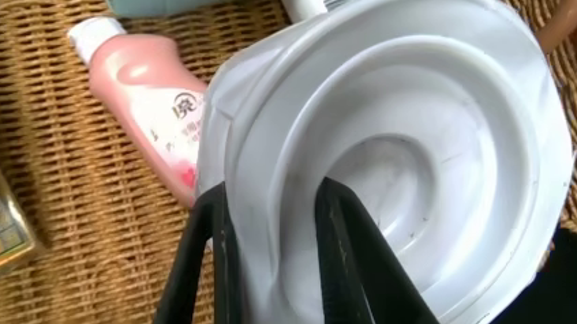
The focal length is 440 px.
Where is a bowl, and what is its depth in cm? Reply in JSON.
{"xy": [423, 172], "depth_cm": 13.4}
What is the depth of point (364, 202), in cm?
13.5
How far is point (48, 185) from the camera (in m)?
0.233
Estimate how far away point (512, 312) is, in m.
0.265
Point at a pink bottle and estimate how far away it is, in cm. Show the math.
Position in the image: (142, 97)
Opposite edges: (121, 124), (189, 71)
Size in pixels = √((189 − 121)² + (124 − 71)²) = 86 px
Real size ≈ 4.4 cm
Distance from the camera = focal length × real size / size in pixels = 440 × 4.4 / 86 = 22.5 cm
